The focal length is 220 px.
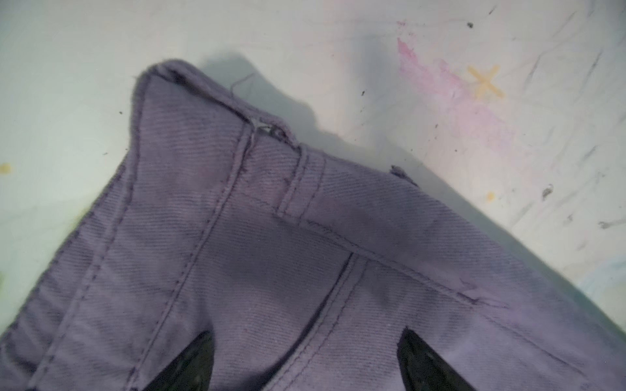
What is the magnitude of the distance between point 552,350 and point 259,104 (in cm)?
20.5

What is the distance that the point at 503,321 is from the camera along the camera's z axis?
0.394 feet

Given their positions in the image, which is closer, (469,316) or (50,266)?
(50,266)

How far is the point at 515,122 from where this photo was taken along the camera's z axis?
117mm

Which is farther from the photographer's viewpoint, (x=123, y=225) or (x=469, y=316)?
(x=469, y=316)

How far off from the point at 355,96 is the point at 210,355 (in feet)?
0.412

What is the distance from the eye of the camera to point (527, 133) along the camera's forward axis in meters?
0.118

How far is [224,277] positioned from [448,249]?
107mm

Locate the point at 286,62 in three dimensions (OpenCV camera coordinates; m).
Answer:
(-0.009, -0.066, 0.103)

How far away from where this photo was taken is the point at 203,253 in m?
0.098

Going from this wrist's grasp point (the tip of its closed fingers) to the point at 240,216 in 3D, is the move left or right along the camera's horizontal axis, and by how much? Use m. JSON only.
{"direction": "left", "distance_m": 0.028}

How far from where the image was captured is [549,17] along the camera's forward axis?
0.114 meters

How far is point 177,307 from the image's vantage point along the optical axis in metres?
0.099

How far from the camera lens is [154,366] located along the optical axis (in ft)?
0.332

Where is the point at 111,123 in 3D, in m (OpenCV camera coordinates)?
(-0.086, -0.037, 0.098)

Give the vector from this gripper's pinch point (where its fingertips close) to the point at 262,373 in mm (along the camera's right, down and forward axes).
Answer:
(-20, 22, 13)

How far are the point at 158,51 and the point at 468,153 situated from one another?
15.7 centimetres

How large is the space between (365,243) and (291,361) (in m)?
0.064

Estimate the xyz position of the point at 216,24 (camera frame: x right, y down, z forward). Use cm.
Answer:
(-4.0, -8.0, 9.9)

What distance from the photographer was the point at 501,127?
116mm

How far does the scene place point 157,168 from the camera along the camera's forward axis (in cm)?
8.9

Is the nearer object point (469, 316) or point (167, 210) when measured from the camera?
point (167, 210)

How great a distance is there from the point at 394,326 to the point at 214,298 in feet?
0.294

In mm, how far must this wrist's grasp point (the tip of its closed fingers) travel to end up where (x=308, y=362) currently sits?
23

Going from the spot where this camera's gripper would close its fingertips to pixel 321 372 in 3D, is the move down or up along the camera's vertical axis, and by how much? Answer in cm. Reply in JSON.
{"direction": "down", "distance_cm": 2.4}
